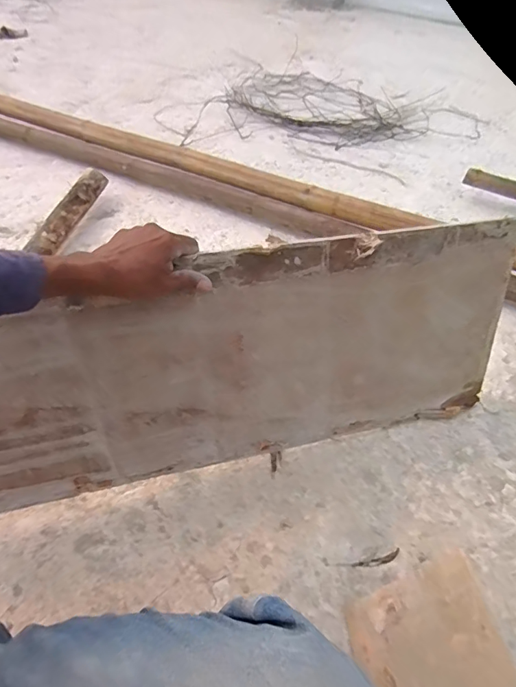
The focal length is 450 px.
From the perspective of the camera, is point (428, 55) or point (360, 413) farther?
point (428, 55)

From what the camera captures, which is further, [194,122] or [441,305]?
[194,122]

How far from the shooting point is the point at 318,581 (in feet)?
2.065

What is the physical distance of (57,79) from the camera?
1908mm

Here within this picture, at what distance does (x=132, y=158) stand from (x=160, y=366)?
0.930 meters

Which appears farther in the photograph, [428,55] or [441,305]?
[428,55]

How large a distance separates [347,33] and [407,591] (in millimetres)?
2667

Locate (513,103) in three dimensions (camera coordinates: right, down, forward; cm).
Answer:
(99.2, -93.3, 174.8)

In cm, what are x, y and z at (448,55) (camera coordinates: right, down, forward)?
(86.9, -131.3, 205.5)

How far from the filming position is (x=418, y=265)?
65.2 cm

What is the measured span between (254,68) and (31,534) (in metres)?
2.000

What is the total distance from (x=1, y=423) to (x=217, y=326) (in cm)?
30.3

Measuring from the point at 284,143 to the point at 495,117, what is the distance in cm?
80.6

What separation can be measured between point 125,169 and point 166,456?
95.9 cm

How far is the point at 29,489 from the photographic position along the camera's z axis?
0.635 meters

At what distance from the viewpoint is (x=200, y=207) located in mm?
1242

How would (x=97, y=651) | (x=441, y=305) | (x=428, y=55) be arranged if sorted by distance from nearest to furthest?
1. (x=97, y=651)
2. (x=441, y=305)
3. (x=428, y=55)

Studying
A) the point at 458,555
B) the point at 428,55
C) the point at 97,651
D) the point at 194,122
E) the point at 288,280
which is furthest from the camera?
the point at 428,55

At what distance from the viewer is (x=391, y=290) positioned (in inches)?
25.59

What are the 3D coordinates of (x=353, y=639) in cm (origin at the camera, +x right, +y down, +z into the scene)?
(12.1, 37.5, 57.1)

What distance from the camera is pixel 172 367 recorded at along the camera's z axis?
61.6 centimetres

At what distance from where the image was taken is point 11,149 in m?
1.453

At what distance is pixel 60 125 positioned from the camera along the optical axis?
1374mm
